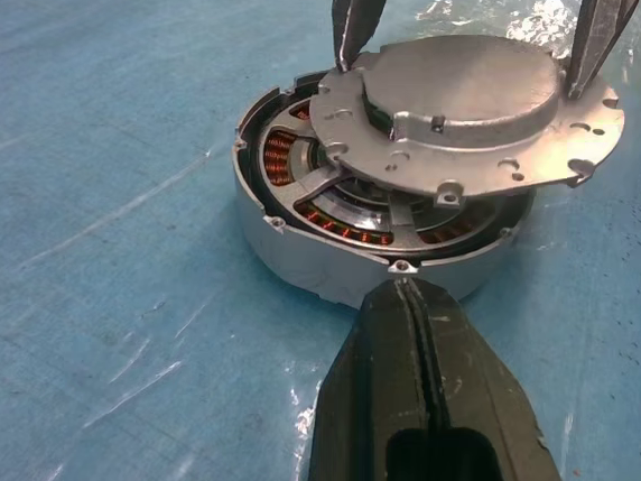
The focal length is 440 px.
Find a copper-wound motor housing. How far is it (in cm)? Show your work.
Location: (287, 221)
Edge pixels: (237, 138), (484, 280)
Size in the image = √((484 - 237)² + (280 - 138)²) = 285 px
Actual size ≈ 8.5 cm
Distance = focal length × actual size / size in the image = 440 × 8.5 / 285 = 13.1 cm
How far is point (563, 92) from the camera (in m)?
0.12
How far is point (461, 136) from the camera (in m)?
0.11
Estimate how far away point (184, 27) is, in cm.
24.1
